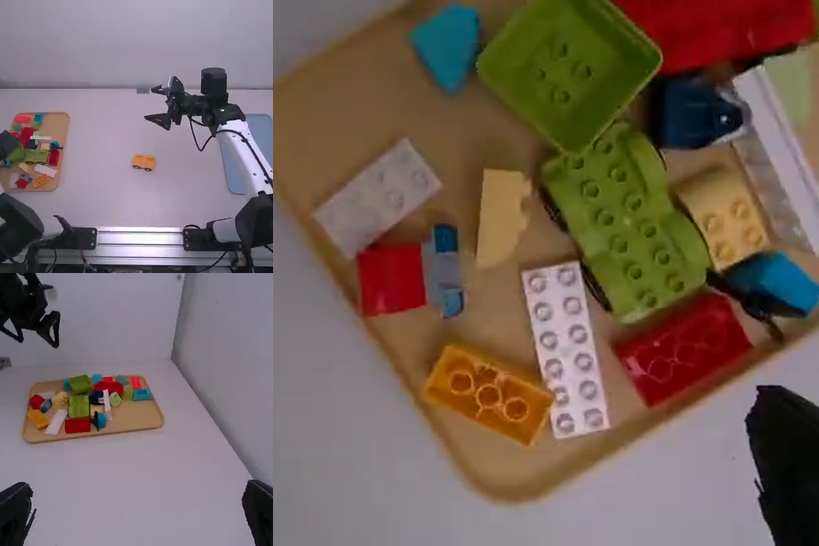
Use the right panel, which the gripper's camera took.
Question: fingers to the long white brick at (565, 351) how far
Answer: About 0.198 m straight-line.

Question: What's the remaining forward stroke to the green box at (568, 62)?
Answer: That'd be 0.199 m.

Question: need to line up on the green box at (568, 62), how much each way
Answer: Needs 0.035 m to the right and 0.031 m up to point at the green box at (568, 62).

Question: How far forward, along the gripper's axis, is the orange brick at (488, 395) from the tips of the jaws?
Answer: Still 0.139 m.

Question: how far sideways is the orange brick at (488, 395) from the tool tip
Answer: Should be 0.004 m to the left.

